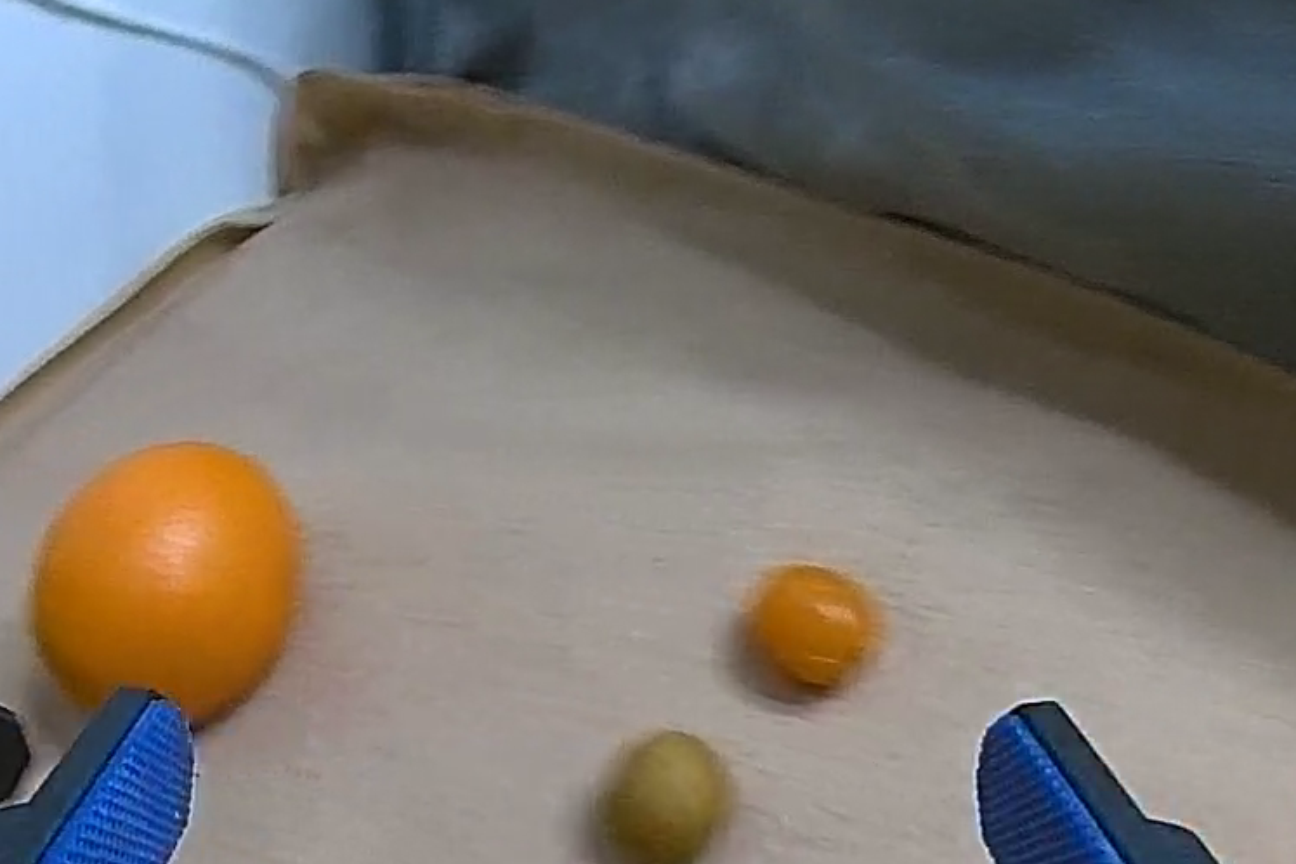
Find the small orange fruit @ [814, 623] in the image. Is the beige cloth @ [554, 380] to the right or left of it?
Left.
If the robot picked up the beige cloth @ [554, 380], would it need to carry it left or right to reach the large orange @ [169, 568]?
Left.
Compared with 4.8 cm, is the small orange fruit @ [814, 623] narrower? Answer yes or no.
Yes.
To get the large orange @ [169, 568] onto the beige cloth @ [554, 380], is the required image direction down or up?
Up.
